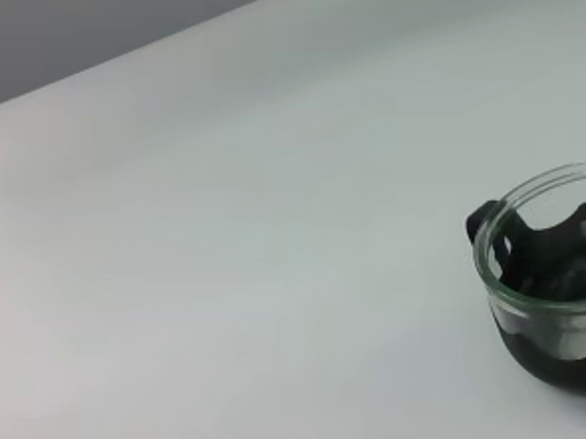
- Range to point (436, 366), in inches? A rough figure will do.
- 17 inches
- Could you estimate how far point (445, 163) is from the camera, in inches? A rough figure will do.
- 20 inches
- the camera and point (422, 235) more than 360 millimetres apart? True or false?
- true
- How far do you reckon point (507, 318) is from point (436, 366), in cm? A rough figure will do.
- 5 centimetres
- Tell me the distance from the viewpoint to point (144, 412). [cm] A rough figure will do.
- 46 centimetres
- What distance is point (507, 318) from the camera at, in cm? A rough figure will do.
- 38 centimetres
